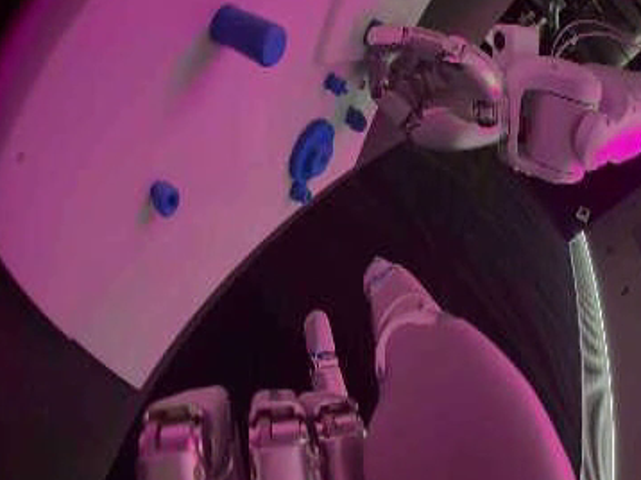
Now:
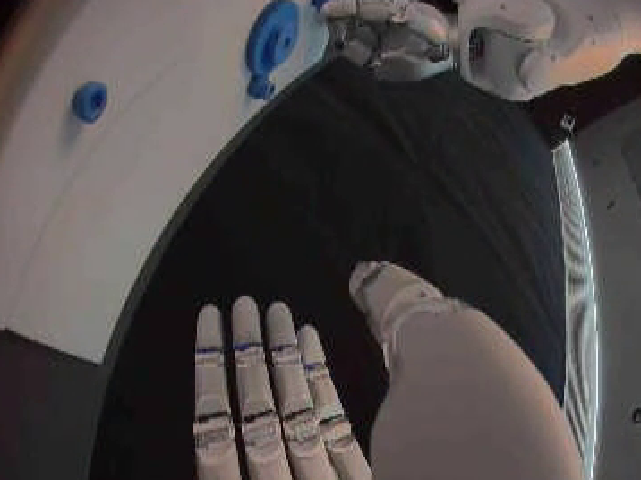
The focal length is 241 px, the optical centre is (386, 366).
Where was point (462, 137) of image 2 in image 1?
[482, 232]
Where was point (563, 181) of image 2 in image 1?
[579, 272]
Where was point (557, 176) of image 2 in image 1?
[573, 267]
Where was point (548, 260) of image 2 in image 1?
[563, 349]
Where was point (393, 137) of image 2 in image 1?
[417, 232]
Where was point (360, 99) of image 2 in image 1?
[390, 194]
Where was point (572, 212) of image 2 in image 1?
[588, 303]
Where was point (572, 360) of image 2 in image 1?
[588, 448]
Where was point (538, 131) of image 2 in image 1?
[554, 225]
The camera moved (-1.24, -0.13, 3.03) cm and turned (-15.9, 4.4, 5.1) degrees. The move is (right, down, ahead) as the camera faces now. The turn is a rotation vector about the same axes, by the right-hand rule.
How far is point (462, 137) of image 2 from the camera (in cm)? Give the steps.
Same point in image 1: (482, 232)
Lens distortion: too large to triangulate
Depth by eye: about 97.9 cm
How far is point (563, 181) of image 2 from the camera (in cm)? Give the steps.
Same point in image 1: (579, 272)
Lens distortion: too large to triangulate
Depth by eye: about 154.3 cm
